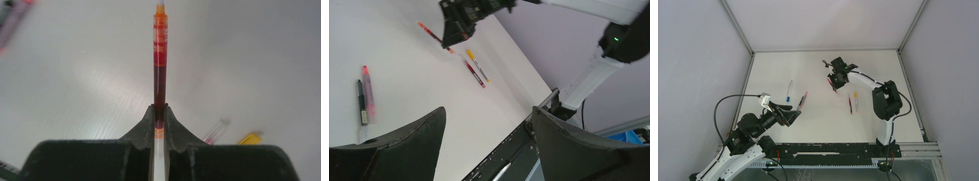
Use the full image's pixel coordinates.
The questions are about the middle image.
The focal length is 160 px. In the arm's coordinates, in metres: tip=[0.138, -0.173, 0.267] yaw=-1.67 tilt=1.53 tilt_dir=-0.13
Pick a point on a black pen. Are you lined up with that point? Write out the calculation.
Black pen: pixel (361, 101)
Going straight down, the gripper lands at: (416, 164)
Offset right in the picture ~ -0.133 m
Offset up in the picture ~ 0.099 m
Picture right, in the arm's axes = (cos(yaw), sin(yaw)) = (cos(-1.67), sin(-1.67)) = (-0.099, -0.995)
Picture up, in the arm's axes = (-sin(yaw), cos(yaw)) = (0.995, -0.099)
Move = offset right * picture right + offset up * picture up = -0.133 * (-0.099, -0.995) + 0.099 * (0.995, -0.099) = (0.112, 0.123) m
Target = tip + move = (0.138, -0.173) + (0.112, 0.123) = (0.250, -0.050) m
Distance to move = sqrt(0.112**2 + 0.123**2) = 0.166 m
Lined up (within 0.02 m)? 0.166 >= 0.02, so no
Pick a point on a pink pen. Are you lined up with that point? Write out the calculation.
Pink pen: pixel (368, 94)
Going straight down, the gripper lands at: (416, 164)
Offset right in the picture ~ -0.128 m
Offset up in the picture ~ 0.119 m
Picture right, in the arm's axes = (cos(yaw), sin(yaw)) = (cos(-1.67), sin(-1.67)) = (-0.099, -0.995)
Picture up, in the arm's axes = (-sin(yaw), cos(yaw)) = (0.995, -0.099)
Move = offset right * picture right + offset up * picture up = -0.128 * (-0.099, -0.995) + 0.119 * (0.995, -0.099) = (0.131, 0.116) m
Target = tip + move = (0.138, -0.173) + (0.131, 0.116) = (0.269, -0.057) m
Distance to move = sqrt(0.131**2 + 0.116**2) = 0.175 m
Lined up (within 0.02 m)? 0.175 >= 0.02, so no
